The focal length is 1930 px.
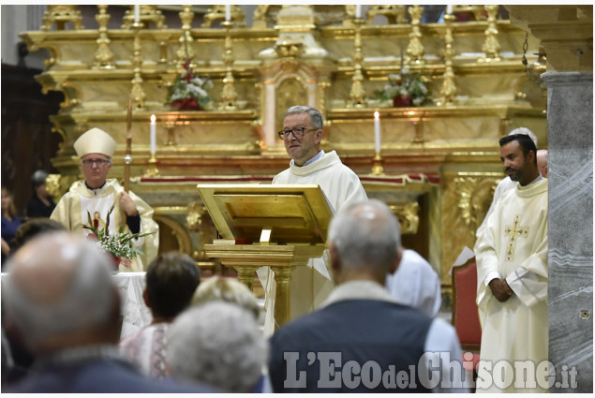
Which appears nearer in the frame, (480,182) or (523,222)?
(523,222)

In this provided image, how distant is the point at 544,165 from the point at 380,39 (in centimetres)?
578

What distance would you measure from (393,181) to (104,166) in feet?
12.6

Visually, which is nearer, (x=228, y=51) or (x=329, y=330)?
(x=329, y=330)

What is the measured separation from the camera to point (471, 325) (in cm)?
1199

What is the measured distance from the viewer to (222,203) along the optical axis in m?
8.90

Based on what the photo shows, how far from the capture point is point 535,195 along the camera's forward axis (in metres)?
10.6

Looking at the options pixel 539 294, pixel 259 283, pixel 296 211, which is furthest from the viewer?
pixel 259 283

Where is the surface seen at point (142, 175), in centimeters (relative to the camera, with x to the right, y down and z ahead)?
(-143, -22, 1790)

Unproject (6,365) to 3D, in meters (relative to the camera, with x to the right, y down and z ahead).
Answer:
(-0.96, 0.55, 6.36)

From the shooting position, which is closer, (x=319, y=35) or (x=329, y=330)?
(x=329, y=330)

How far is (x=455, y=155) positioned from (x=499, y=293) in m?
6.72

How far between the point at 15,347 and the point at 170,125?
11979mm

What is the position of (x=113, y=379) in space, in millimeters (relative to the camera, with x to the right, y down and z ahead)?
(-348, 342, 3654)

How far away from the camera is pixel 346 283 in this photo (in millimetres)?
5015

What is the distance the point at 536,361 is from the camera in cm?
1043

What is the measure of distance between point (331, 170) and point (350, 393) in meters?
4.91

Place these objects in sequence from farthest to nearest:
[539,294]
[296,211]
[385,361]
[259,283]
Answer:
[259,283] → [539,294] → [296,211] → [385,361]

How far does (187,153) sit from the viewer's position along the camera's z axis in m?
18.4

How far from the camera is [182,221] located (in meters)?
17.3

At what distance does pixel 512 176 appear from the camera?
35.6 ft

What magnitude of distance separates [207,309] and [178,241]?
13.5 m

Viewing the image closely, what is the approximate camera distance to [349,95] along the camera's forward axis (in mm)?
18246
